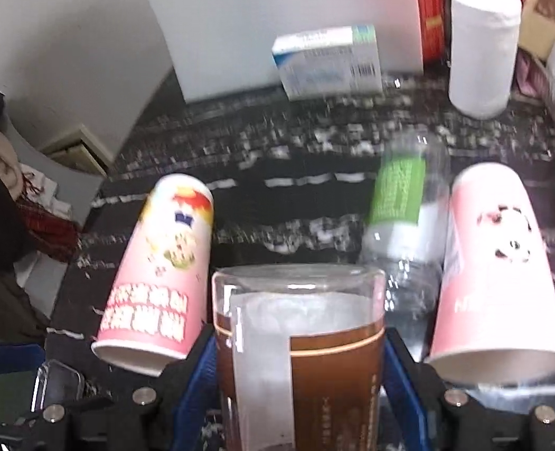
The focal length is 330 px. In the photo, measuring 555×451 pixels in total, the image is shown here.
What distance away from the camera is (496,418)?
0.064m

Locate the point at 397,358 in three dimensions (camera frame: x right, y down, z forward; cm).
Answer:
(4.0, 4.4, 9.6)

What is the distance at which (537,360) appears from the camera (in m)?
0.125

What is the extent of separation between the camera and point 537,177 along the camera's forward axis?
232 millimetres

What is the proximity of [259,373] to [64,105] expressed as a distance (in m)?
1.038

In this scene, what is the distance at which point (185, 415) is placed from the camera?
0.076 m

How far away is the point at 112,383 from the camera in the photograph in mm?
260

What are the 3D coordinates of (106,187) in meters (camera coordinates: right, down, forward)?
(-0.252, -0.059, 0.431)

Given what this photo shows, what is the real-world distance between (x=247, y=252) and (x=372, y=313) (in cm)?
20.6

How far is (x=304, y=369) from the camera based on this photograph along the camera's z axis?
8.2 cm

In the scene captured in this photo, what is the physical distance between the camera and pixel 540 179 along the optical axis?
0.230 m

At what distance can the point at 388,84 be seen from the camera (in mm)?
357

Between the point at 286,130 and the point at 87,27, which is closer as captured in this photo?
the point at 286,130

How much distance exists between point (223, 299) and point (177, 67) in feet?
1.484

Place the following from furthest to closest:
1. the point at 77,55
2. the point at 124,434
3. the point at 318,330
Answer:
the point at 77,55 → the point at 318,330 → the point at 124,434

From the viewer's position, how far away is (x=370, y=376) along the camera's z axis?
8.9 centimetres

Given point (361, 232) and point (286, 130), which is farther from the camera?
point (286, 130)

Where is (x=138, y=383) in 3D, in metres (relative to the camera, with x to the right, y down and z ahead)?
(-0.130, 0.142, 0.252)

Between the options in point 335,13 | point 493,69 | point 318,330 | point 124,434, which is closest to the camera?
point 124,434

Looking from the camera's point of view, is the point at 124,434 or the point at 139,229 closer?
the point at 124,434

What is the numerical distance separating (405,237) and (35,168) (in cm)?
101.5

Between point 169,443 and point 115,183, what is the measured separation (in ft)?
1.421

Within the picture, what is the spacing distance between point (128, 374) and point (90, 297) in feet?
0.384
